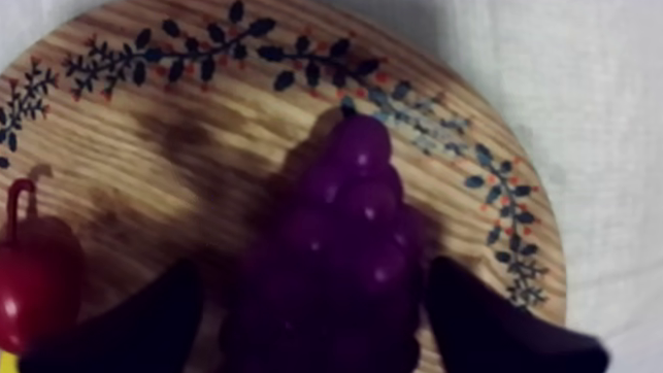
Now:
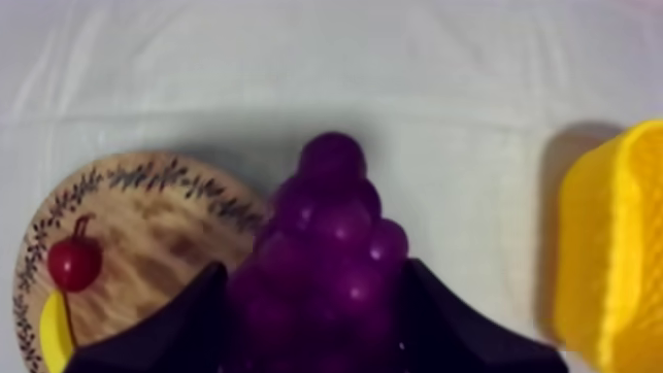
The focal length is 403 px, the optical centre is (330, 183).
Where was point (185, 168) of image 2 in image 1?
[263, 21]
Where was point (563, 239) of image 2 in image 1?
out of view
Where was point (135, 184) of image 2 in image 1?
[136, 78]
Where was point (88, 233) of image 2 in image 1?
[42, 210]
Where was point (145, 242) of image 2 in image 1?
[179, 207]
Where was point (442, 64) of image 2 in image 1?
out of view
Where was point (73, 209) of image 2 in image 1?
[4, 163]
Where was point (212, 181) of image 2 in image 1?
[342, 44]
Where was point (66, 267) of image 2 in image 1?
[8, 310]
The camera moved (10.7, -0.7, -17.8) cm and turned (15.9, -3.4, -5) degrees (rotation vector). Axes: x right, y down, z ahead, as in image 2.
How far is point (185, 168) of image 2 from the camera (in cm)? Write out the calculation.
In image 1: (263, 21)
Lens distortion: too large to triangulate
Depth by eye ≈ 30.9 cm
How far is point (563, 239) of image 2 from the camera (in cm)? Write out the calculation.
In image 1: out of view, so can't triangulate
Depth by eye ≈ 31.7 cm
